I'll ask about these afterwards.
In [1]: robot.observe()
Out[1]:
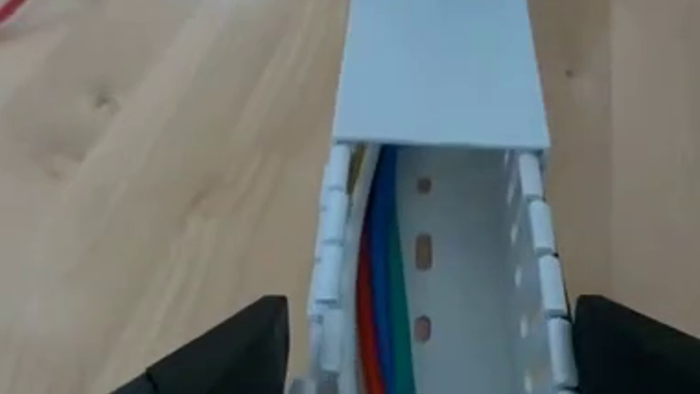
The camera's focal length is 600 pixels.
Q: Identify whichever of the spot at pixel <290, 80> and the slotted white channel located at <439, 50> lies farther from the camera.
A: the spot at pixel <290, 80>
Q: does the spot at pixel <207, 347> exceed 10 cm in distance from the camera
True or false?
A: false
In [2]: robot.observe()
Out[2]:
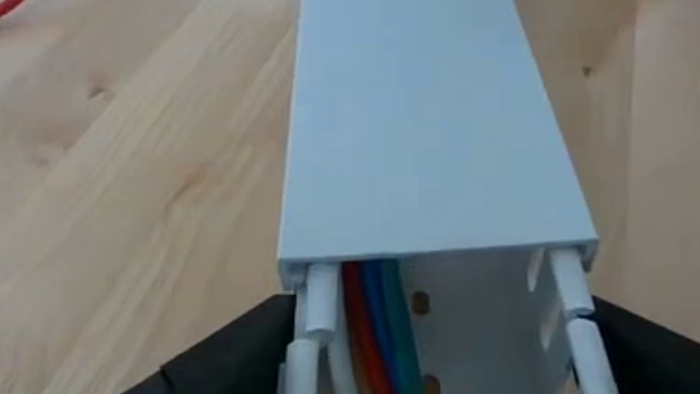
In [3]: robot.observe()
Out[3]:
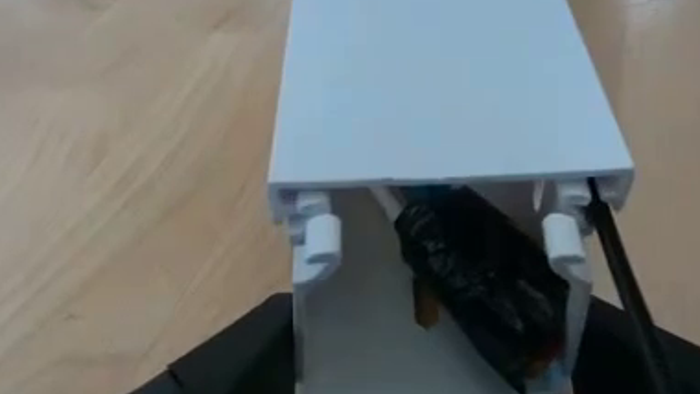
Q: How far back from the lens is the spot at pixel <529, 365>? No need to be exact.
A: roughly 10 cm
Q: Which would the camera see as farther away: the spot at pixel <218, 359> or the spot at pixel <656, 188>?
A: the spot at pixel <656, 188>
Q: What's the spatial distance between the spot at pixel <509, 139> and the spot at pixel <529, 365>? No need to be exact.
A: roughly 4 cm
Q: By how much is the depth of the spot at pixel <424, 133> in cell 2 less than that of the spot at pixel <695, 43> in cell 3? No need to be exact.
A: 6 cm
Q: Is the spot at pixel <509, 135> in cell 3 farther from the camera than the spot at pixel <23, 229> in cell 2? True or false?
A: false
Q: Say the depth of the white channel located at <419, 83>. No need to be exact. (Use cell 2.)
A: roughly 13 cm
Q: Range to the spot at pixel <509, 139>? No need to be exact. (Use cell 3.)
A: roughly 9 cm
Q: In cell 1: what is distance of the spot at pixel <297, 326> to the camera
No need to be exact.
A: roughly 16 cm
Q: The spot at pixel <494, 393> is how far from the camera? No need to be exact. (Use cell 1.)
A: roughly 14 cm
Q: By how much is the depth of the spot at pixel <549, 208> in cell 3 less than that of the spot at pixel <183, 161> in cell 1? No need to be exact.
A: 12 cm
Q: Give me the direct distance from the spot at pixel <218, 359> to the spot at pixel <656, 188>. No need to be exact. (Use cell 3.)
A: roughly 12 cm
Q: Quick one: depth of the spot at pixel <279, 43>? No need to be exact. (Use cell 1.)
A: roughly 25 cm
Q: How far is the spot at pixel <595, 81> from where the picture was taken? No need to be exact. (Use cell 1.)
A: roughly 22 cm
